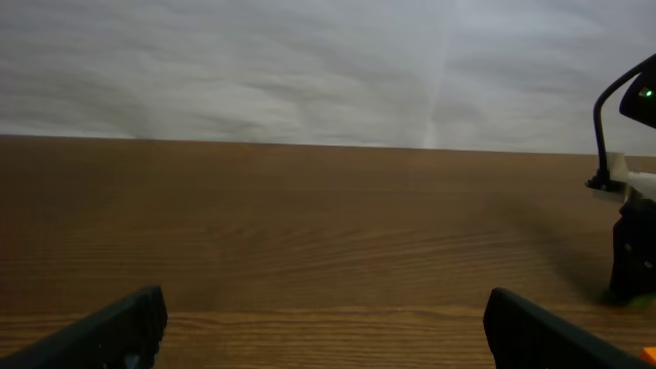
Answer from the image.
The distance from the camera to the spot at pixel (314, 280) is 338 mm.
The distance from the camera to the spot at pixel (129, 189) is 455 mm.
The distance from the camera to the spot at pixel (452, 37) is 560 mm.
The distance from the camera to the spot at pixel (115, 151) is 549 mm.
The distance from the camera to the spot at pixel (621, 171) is 339 mm.
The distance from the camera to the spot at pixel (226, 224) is 404 mm.
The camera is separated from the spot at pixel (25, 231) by 369 mm.
